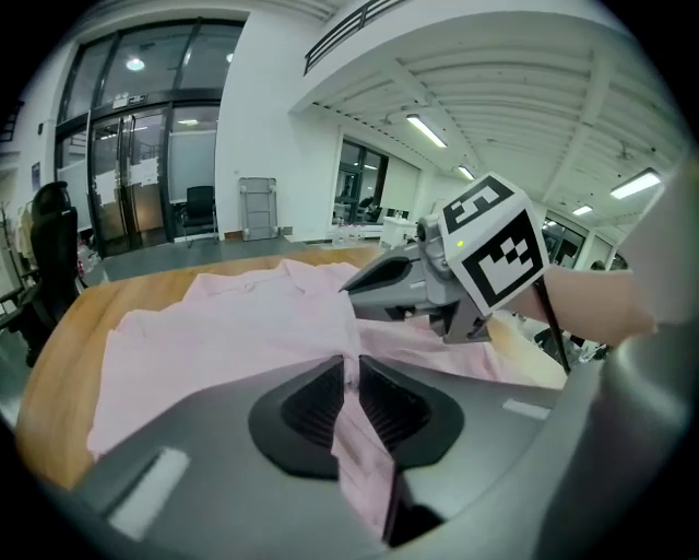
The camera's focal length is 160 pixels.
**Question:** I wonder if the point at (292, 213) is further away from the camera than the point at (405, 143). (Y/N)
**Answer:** N

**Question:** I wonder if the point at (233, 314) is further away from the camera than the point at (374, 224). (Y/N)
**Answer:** N

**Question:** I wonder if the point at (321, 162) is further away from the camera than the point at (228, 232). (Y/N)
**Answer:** Y

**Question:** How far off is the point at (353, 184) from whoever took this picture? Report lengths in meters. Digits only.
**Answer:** 4.09

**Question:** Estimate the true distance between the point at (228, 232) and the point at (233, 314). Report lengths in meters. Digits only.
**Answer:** 3.19

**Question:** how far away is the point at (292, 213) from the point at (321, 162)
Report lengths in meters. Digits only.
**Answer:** 1.25

